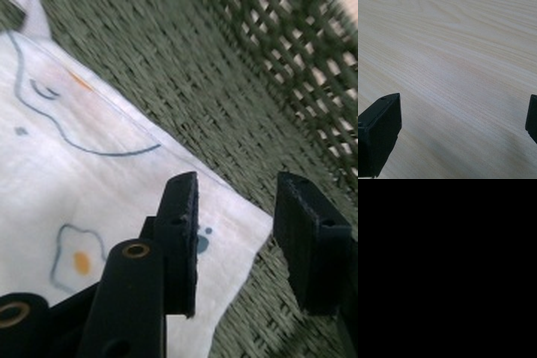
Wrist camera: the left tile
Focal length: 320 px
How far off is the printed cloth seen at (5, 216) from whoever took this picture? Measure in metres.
0.145 metres
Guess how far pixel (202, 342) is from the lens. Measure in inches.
6.0 inches
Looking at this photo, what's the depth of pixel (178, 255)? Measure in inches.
2.9 inches
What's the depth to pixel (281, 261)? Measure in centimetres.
17.5 centimetres
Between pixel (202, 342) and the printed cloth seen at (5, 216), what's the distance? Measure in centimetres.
10.5 centimetres
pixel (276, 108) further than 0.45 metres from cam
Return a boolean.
false
